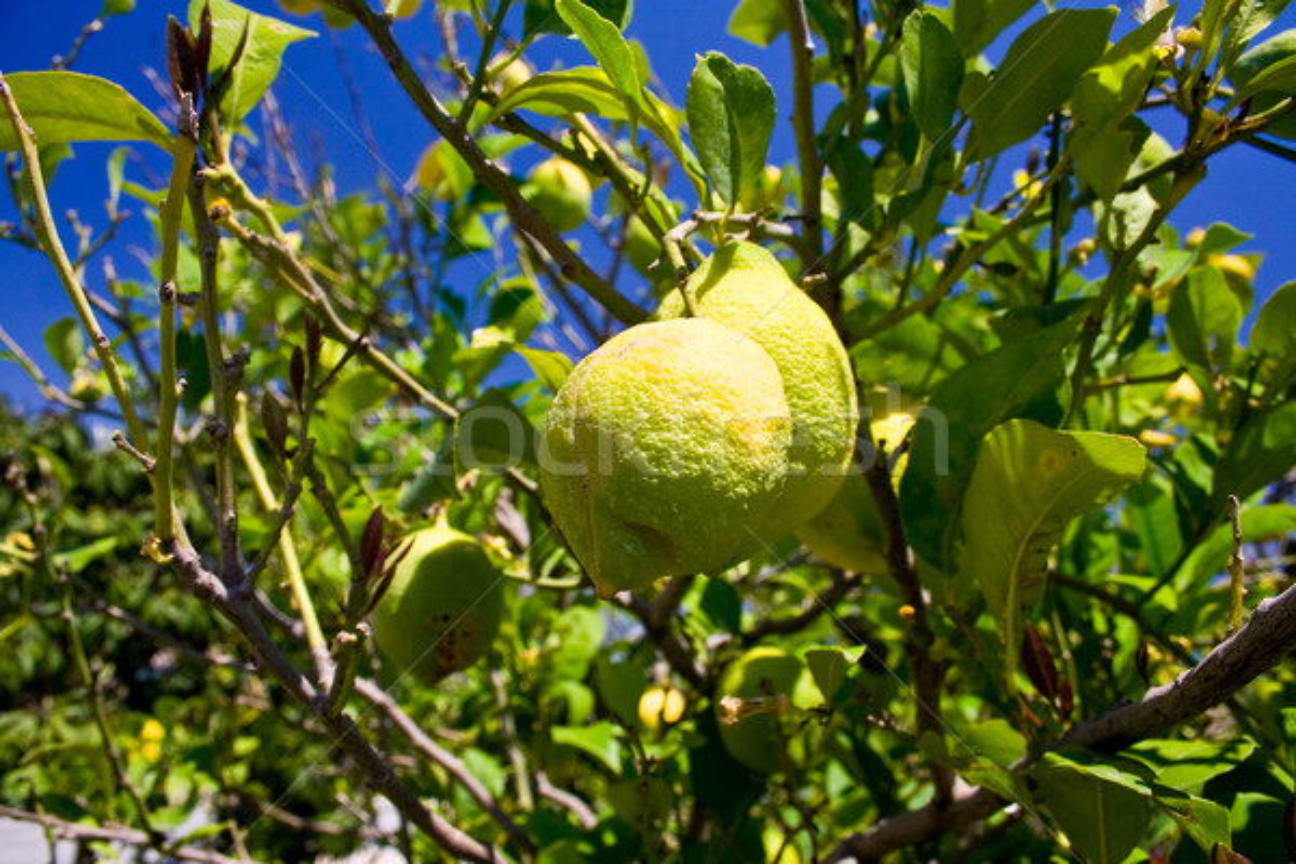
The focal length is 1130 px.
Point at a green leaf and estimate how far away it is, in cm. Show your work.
Pixel: (968, 424)
Opposite edges: (906, 534), (1068, 320)
Span in the image = sqrt((1068 - 906)^2 + (534 - 320)^2) = 268 px
Actual span: about 9.2 cm
Distance = focal length * actual span / span in the image = 1130 * 9.2 / 268 = 38.8 cm
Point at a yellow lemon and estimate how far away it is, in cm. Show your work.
Pixel: (798, 361)
Opposite edges: (735, 243), (834, 493)
Span in the image = sqrt((834 - 735)^2 + (493 - 243)^2) = 269 px
Actual span: about 8.5 cm
Distance = focal length * actual span / span in the image = 1130 * 8.5 / 269 = 35.7 cm
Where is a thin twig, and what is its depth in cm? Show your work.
Pixel: (916, 621)
Opposite edges: (878, 452), (947, 802)
Span in the image = sqrt((947 - 878)^2 + (802 - 452)^2) = 357 px
Actual span: about 13.5 cm
Distance = focal length * actual span / span in the image = 1130 * 13.5 / 357 = 42.7 cm
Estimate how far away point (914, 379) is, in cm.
53.2
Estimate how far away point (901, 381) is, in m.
0.537
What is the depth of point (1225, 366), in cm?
50.1
